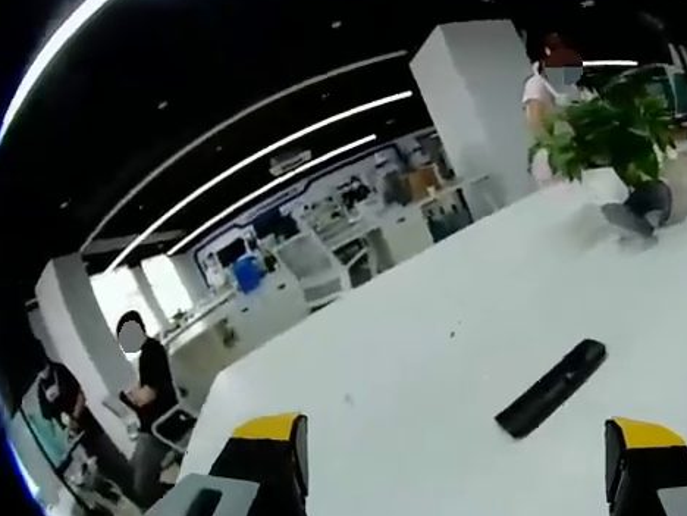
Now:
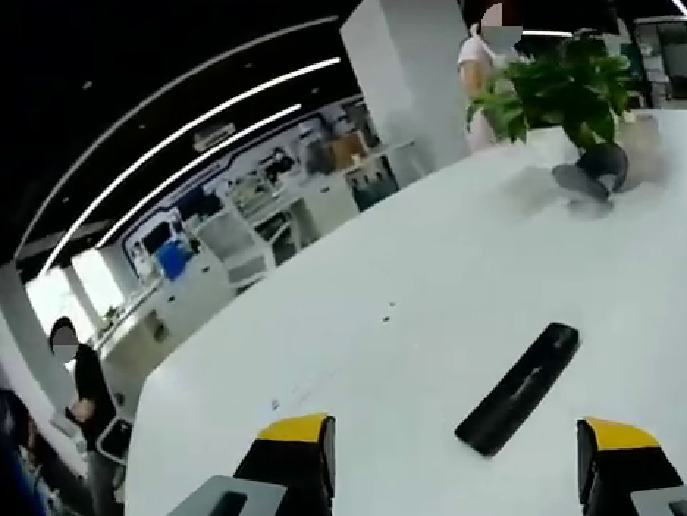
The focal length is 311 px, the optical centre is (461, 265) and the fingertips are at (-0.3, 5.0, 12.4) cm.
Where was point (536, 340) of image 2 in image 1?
[570, 352]
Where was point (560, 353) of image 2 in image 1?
[589, 363]
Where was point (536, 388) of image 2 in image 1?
[566, 389]
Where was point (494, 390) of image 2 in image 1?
[531, 389]
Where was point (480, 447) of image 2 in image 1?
[516, 432]
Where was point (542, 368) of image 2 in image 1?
[574, 374]
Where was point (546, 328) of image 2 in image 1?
[580, 343]
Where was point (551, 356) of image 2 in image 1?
[582, 365]
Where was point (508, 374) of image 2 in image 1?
[544, 377]
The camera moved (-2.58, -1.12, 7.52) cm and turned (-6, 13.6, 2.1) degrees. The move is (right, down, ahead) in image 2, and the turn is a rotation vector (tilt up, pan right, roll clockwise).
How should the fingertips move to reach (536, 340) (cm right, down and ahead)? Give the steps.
In image 1: (570, 352)
Lens distortion: too large to triangulate
Estimated depth: about 29.3 cm
Right of the camera: about 7.4 cm
Down from the camera: about 7.4 cm
From the fingertips = (right, down, depth) - fingertips = (7.4, 7.4, 29.3) - (-0.3, 5.0, 12.4) = (7.7, 2.4, 16.9) cm
Would closing now pinch that exact spot? no
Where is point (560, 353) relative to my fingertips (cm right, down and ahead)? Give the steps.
In image 1: (589, 363)
Lens distortion: too large to triangulate
Estimated depth: about 27.3 cm
Right of the camera: about 9.3 cm
Down from the camera: about 8.3 cm
From the fingertips = (right, down, depth) - fingertips = (9.3, 8.3, 27.3) - (-0.3, 5.0, 12.4) = (9.6, 3.3, 14.9) cm
Would closing now pinch that exact spot? no
